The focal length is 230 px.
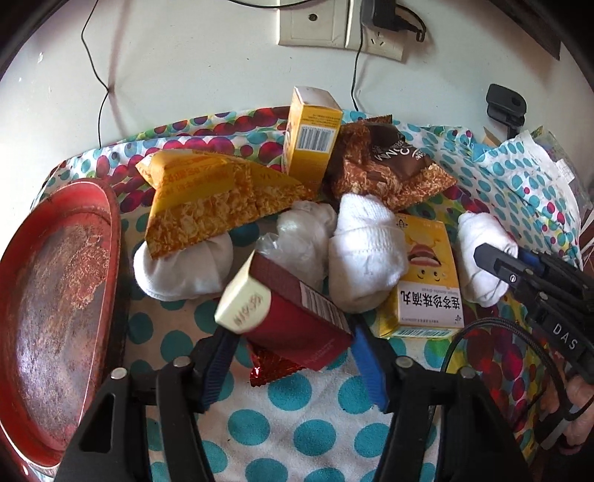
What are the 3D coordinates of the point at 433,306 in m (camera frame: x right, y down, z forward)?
(0.084, 0.031, 0.116)

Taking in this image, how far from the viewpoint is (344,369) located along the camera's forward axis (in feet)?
0.409

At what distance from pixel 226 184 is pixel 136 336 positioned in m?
0.123

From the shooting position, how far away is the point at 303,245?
122 mm

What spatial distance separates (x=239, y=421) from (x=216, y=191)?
13.6 cm

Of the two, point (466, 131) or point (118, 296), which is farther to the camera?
point (466, 131)

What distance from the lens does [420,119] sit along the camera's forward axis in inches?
11.50

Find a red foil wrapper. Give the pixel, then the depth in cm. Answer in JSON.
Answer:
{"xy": [271, 367], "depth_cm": 11.1}

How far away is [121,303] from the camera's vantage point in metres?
0.118

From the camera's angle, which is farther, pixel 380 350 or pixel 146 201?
pixel 146 201

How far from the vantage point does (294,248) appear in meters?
0.121

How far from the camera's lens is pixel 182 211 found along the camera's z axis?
109 mm

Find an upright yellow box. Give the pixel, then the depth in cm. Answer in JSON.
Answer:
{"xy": [312, 137], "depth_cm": 14.7}

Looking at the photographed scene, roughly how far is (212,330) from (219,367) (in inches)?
2.32

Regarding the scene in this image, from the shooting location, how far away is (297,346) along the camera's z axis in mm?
101

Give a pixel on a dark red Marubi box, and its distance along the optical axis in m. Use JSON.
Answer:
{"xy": [290, 315], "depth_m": 0.092}

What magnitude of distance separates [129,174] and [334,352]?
30.7 cm

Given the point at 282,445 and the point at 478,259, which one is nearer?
the point at 282,445

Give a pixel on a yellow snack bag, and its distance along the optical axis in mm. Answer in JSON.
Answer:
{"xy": [215, 200], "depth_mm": 122}

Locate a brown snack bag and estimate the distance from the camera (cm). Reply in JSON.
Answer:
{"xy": [386, 167], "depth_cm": 16.6}

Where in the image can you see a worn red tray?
[56,297]

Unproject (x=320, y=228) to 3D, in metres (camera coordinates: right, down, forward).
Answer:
(0.017, -0.016, 0.136)

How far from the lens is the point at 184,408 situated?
5.1cm
